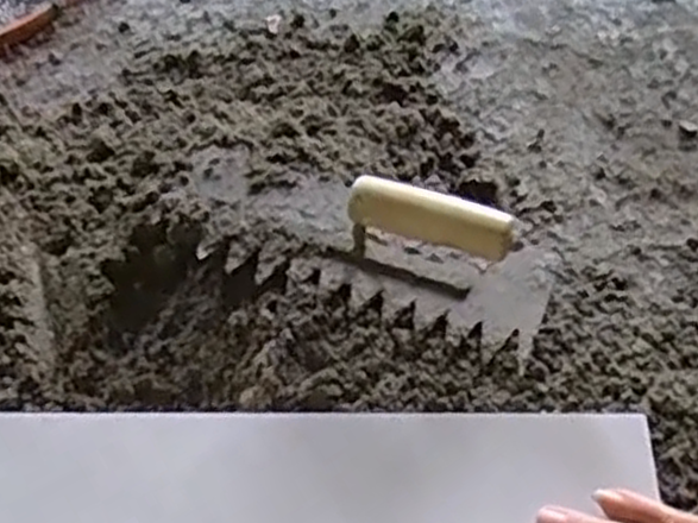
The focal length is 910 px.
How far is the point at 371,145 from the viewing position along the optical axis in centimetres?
74.6

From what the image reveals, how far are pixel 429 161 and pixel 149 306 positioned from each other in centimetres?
26.1

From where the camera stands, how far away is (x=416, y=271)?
2.048 feet

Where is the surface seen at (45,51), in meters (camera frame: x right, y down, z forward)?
(-0.296, -0.205, 0.895)

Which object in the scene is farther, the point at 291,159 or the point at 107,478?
the point at 291,159

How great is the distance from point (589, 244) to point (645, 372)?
16.0 cm

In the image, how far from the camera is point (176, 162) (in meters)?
0.713

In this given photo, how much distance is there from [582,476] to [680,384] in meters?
0.105

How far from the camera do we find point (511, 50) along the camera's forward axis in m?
0.864

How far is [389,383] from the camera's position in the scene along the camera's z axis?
1.914 ft

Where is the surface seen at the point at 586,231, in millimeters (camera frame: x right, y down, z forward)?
(193, -25, 731)

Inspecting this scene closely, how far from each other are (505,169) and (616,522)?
0.355 meters

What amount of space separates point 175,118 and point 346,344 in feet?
1.037

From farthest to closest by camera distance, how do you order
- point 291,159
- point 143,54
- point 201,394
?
1. point 143,54
2. point 291,159
3. point 201,394

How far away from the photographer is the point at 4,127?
826 millimetres

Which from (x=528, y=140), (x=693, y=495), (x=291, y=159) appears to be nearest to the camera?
(x=693, y=495)

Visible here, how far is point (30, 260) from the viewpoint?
0.700m

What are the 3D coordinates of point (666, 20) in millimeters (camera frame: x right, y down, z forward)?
(307, -233, 870)

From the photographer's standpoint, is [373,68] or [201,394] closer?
[201,394]

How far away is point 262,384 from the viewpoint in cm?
59.0

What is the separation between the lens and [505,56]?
2.823ft

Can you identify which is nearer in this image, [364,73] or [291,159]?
[291,159]

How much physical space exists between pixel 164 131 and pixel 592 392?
16.96 inches
